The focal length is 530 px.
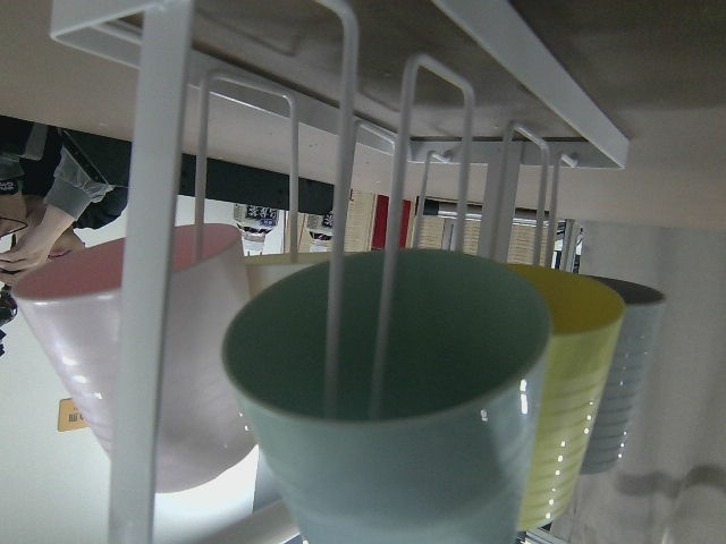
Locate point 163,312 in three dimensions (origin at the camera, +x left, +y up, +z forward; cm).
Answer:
(5.0, -0.9, 13.1)

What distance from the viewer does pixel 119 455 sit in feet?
0.457

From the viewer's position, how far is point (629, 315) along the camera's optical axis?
8.39 inches

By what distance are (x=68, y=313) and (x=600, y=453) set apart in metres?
0.216

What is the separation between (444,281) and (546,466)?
2.87 inches

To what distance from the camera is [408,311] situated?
15.8 centimetres

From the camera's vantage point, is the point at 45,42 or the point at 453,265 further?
the point at 45,42

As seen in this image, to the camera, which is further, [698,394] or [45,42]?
[698,394]

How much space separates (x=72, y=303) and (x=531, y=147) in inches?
9.79

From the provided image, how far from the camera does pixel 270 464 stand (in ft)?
0.371

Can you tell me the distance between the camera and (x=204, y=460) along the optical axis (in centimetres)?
18.1

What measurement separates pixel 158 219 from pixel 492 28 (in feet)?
0.307

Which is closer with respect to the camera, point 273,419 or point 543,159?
point 273,419

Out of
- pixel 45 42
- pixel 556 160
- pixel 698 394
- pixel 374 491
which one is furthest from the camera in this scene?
pixel 698 394

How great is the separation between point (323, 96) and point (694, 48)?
15.9 cm

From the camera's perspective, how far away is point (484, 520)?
0.111m

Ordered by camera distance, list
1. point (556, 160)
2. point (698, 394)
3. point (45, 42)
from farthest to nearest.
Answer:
point (698, 394) > point (556, 160) > point (45, 42)

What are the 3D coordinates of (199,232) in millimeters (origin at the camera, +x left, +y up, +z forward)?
(59, 15, 190)

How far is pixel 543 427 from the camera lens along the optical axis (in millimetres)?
165

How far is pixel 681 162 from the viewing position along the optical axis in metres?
0.305

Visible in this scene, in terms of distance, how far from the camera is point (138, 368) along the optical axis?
13.5 cm

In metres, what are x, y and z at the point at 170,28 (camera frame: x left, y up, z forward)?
(0.046, 0.059, 0.126)

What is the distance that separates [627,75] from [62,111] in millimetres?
393
